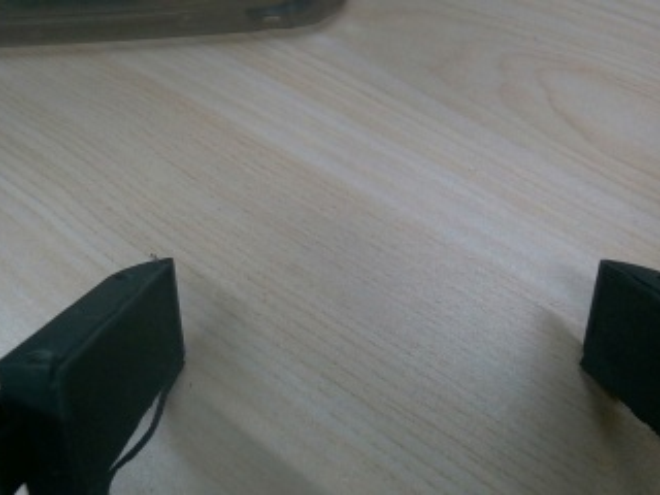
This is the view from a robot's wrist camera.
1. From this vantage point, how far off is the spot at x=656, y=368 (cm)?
6.9cm
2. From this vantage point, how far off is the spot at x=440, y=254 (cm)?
11.0cm
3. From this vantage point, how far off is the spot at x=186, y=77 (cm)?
14.1cm
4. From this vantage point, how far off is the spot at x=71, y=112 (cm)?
13.6cm
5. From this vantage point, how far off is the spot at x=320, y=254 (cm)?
11.1cm
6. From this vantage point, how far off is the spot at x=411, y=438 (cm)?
9.1cm
